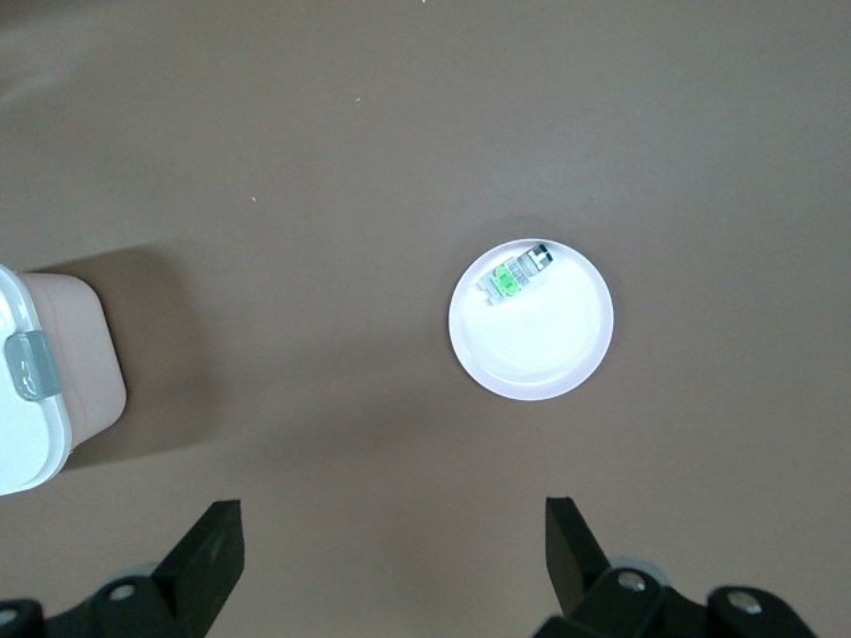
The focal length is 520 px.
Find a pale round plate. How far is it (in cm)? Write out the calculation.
Position in the image: (533, 346)
Opposite edges: (448, 319), (613, 319)
Span in the image = 613 - 448 = 165 px
Actual span: about 18.6 cm
Distance = focal length * actual span / span in the image = 520 * 18.6 / 165 = 58.6 cm
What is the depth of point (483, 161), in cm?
58.0
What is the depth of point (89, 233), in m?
0.626
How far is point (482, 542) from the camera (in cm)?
63.9
